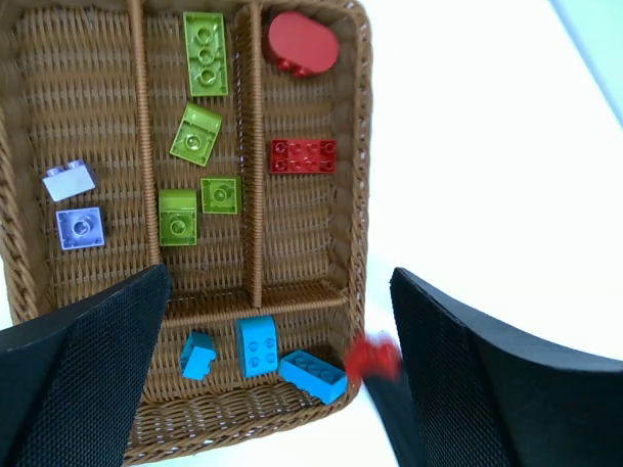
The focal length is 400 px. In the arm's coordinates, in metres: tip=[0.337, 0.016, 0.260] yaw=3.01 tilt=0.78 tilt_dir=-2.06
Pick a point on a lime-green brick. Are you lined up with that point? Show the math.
Lime-green brick: at (178, 205)
Spot straight below the gripper: (205, 204)
Error right in the picture ≈ -0.024 m
Error up in the picture ≈ 0.001 m
Picture right, in the arm's axes = (cos(yaw), sin(yaw)) = (cos(3.01), sin(3.01)) = (-0.991, 0.131)
Picture up, in the arm's axes = (-sin(yaw), cos(yaw)) = (-0.131, -0.991)
Move = error right × picture right + error up × picture up = -0.024 × (-0.991, 0.131) + 0.001 × (-0.131, -0.991) = (0.024, -0.004) m
Target = tip + move = (0.337, 0.016) + (0.024, -0.004) = (0.361, 0.012) m
Distance to move = √(0.024² + (-0.004)²) = 0.024 m
Lined up (within 0.02 m)? 0.024 ≥ 0.02, so no
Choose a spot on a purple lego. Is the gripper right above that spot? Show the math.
Purple lego: at (81, 226)
Spot straight below the gripper: (205, 204)
Error right in the picture ≈ -0.102 m
Error up in the picture ≈ -0.015 m
Picture right, in the arm's axes = (cos(yaw), sin(yaw)) = (cos(3.01), sin(3.01)) = (-0.991, 0.131)
Picture up, in the arm's axes = (-sin(yaw), cos(yaw)) = (-0.131, -0.991)
Move = error right × picture right + error up × picture up = -0.102 × (-0.991, 0.131) + (-0.015) × (-0.131, -0.991) = (0.103, 0.002) m
Target = tip + move = (0.337, 0.016) + (0.103, 0.002) = (0.440, 0.018) m
Distance to move = √(0.103² + 0.002²) = 0.103 m
Lined up (within 0.02 m)? 0.103 ≥ 0.02, so no
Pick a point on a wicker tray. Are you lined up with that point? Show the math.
Wicker tray: at (78, 60)
Spot straight below the gripper: (205, 204)
Error right in the picture ≈ -0.098 m
Error up in the picture ≈ 0.118 m
Picture right, in the arm's axes = (cos(yaw), sin(yaw)) = (cos(3.01), sin(3.01)) = (-0.991, 0.131)
Picture up, in the arm's axes = (-sin(yaw), cos(yaw)) = (-0.131, -0.991)
Move = error right × picture right + error up × picture up = -0.098 × (-0.991, 0.131) + 0.118 × (-0.131, -0.991) = (0.082, -0.130) m
Target = tip + move = (0.337, 0.016) + (0.082, -0.130) = (0.419, -0.114) m
Distance to move = √(0.082² + (-0.130)²) = 0.154 m
Lined up (within 0.02 m)? 0.154 ≥ 0.02, so no
